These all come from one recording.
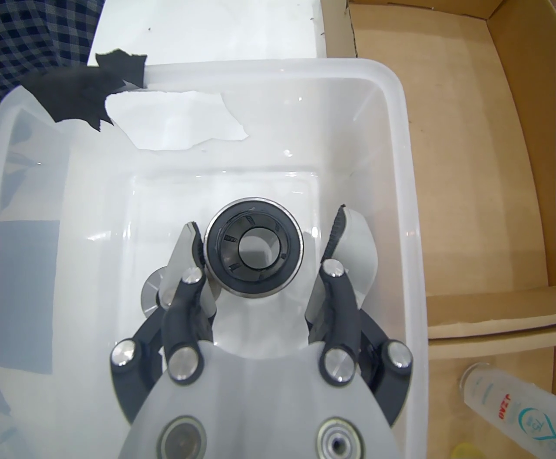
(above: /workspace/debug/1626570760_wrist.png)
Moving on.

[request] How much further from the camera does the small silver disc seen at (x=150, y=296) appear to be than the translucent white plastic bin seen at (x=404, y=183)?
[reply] 4.1 cm
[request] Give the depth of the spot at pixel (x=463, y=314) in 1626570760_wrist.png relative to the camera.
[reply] 16.4 cm
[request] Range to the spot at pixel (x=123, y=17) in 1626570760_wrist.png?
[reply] 21.6 cm
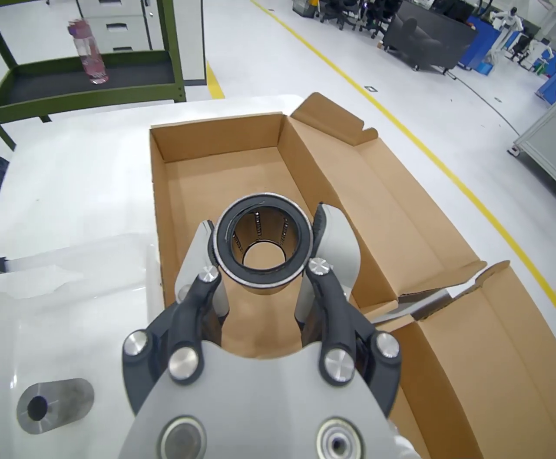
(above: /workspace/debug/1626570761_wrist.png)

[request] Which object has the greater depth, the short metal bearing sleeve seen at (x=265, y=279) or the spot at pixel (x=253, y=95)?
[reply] The spot at pixel (x=253, y=95)
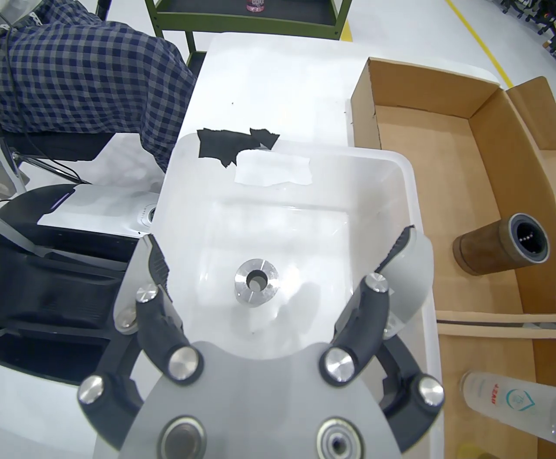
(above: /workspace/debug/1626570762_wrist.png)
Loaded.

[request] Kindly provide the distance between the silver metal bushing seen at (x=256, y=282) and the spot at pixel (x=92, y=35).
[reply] 47.5 cm
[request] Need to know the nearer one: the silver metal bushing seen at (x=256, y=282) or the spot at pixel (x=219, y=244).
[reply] The silver metal bushing seen at (x=256, y=282)
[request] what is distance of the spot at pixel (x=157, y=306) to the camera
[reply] 7.8 cm
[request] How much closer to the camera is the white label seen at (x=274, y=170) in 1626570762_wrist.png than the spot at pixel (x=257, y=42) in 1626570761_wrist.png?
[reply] 199.1 cm
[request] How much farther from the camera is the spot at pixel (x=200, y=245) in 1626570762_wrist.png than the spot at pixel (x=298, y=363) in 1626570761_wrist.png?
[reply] 18.2 cm
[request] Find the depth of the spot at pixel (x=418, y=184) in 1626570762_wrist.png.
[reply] 27.4 cm
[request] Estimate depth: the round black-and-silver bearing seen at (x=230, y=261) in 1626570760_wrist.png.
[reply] 10.6 cm
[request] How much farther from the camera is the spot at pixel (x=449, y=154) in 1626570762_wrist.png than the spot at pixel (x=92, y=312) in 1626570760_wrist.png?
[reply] 12.1 cm
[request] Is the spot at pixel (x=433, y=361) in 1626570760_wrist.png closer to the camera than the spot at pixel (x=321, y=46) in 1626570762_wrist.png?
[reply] Yep
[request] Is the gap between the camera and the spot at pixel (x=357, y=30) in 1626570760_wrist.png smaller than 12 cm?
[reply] Nope
